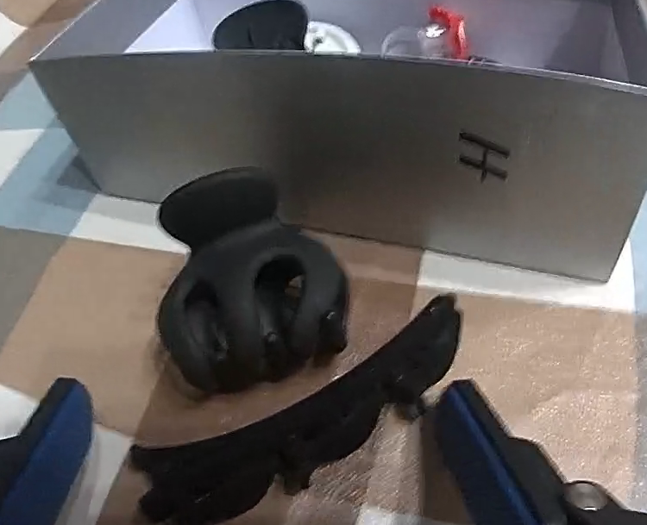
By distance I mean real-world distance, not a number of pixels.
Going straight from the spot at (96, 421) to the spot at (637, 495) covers 14.5 cm.
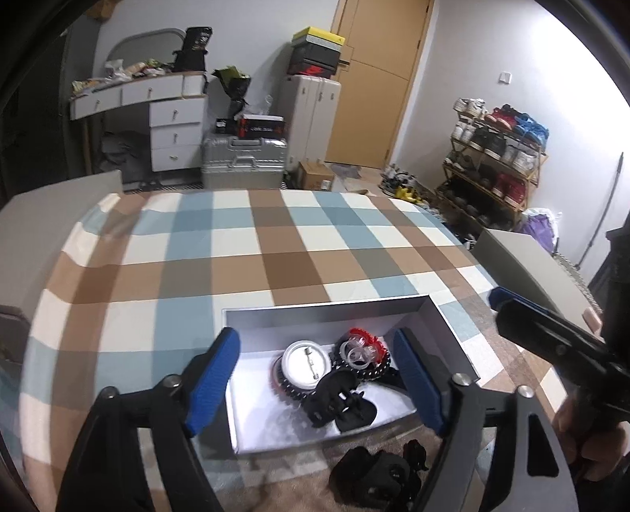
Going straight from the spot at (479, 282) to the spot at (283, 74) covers 194.2 cm.
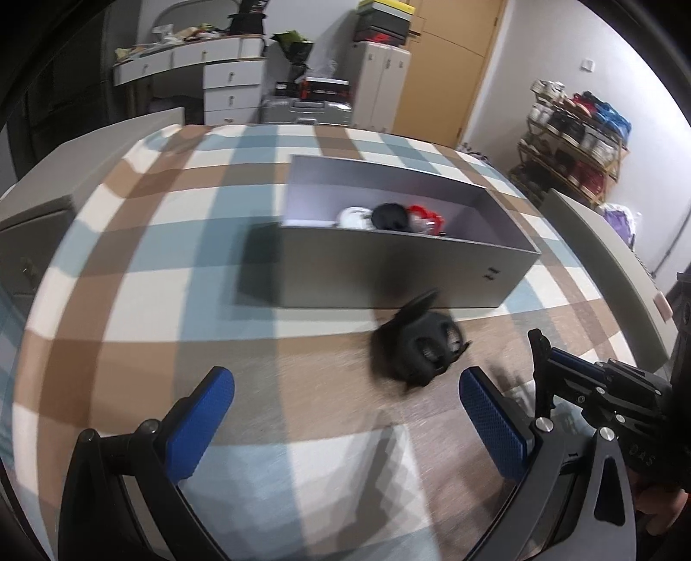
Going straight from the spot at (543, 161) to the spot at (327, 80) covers 129.4 cm.
